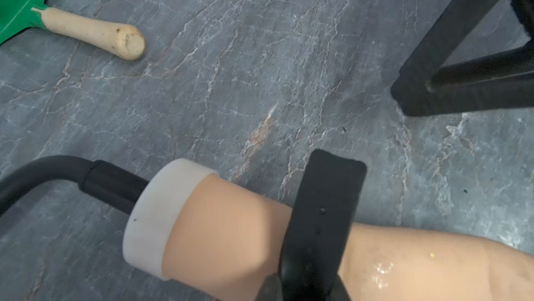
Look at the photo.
### If a divider were set up midway between the strap at (323, 218) and the white collar at (158, 218), which compartment would the white collar at (158, 218) end up in, from the camera's view: left or right?
left

### To help a person at the camera spot the white collar at (158, 218), should I tell them it's left or right of the strap at (323, 218)?
left

